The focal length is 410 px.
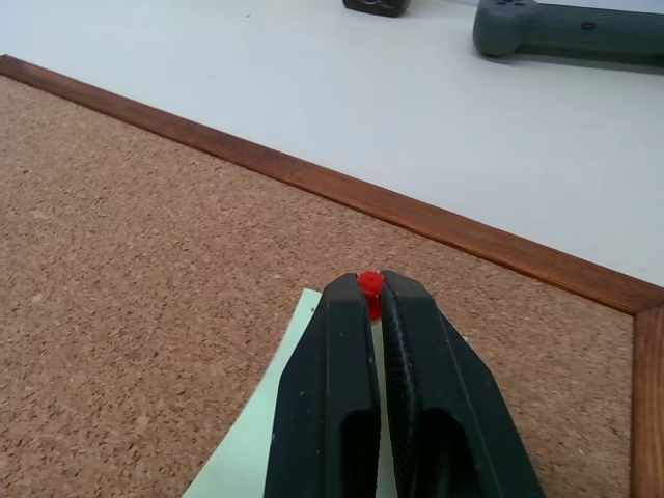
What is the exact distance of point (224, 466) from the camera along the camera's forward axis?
101 mm

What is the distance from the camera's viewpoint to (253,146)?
0.200m

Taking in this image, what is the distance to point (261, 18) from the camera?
37.8 cm

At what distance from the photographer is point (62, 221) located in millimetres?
160

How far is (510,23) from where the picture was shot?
1.019 feet

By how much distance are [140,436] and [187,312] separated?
39 mm

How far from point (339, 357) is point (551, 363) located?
0.092m

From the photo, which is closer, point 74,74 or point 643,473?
point 643,473

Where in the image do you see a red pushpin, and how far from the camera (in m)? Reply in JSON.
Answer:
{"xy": [370, 281], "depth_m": 0.098}

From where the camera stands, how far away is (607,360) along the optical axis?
128mm

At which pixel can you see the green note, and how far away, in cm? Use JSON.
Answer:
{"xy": [250, 457], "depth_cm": 10.3}

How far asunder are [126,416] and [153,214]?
0.084 meters

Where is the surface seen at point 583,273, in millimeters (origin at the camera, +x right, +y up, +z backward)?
(95, -8, -152)

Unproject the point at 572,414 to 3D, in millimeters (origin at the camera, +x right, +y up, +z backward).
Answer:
(69, -46, -115)

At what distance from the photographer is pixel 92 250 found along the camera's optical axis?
0.149 m

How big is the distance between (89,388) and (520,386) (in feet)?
0.407

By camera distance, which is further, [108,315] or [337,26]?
[337,26]

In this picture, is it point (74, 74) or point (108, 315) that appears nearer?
point (108, 315)

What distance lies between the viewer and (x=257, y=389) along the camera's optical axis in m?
0.115
